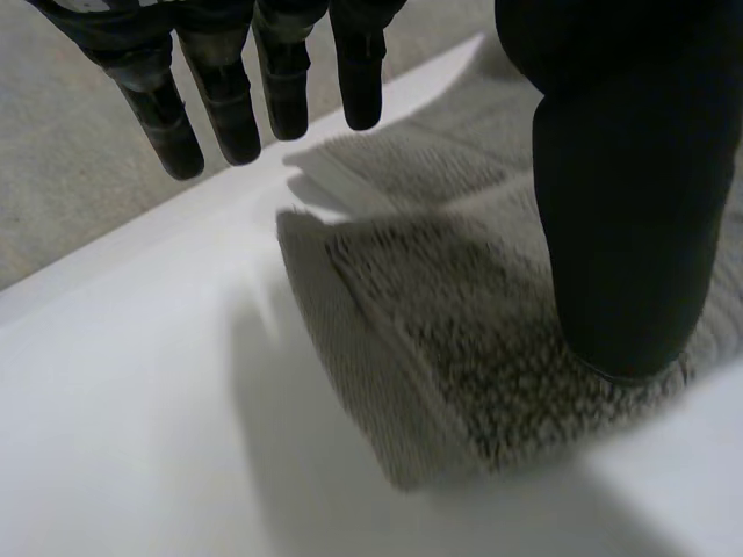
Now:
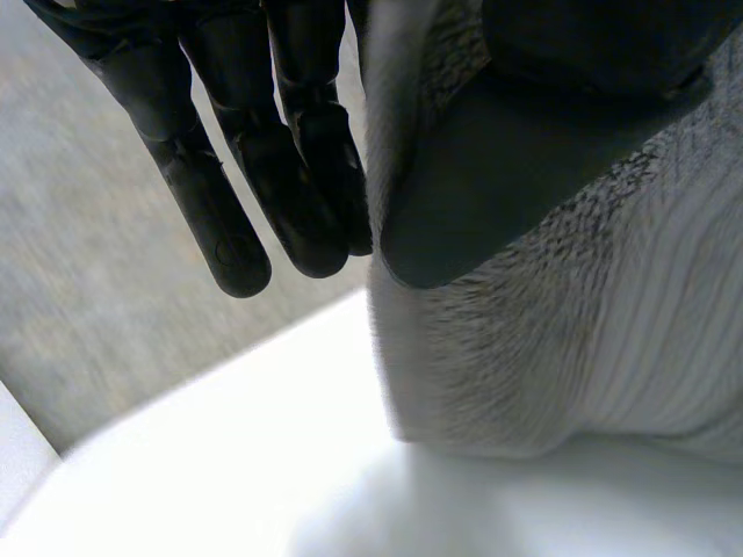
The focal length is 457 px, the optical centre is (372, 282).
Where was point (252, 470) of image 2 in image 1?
[158, 315]
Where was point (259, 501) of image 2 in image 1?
[163, 346]
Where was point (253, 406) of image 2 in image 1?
[166, 252]
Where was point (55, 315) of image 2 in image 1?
out of view
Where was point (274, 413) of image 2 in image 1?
[189, 256]
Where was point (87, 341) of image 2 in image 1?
out of view
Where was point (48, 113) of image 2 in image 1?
out of view
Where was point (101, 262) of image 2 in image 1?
out of view
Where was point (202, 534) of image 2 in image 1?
[95, 384]
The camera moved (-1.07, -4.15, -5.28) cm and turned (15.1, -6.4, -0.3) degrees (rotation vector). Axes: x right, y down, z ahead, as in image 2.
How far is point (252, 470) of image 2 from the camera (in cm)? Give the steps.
In image 1: (158, 315)
Lens distortion: small
Without the rotation = (158, 315) rotated by (-15.1, 6.4, 0.3) degrees = (207, 436)
Parallax in x = 207 − 252 = -45 px
Pixels from centre = 207 − 372 = -165 px
Depth = (focal length × move right − pixels from centre × move ahead) ÷ parallax = (457 × (-1.07) − (-165) × (-5.28)) ÷ (-45) = (-488.99 − 871.2) ÷ (-45) = -1360.19 ÷ (-45) = 30.2 cm
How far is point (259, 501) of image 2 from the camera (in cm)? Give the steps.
In image 1: (163, 346)
Lens distortion: small
Without the rotation = (163, 346) rotated by (-15.1, 6.4, 0.3) degrees = (209, 470)
Parallax in x = 209 − 259 = -50 px
Pixels from centre = 209 − 372 = -163 px
Depth = (focal length × move right − pixels from centre × move ahead) ÷ parallax = (457 × (-1.07) − (-163) × (-5.28)) ÷ (-50) = (-488.99 − 860.64) ÷ (-50) = -1349.63 ÷ (-50) = 27.0 cm
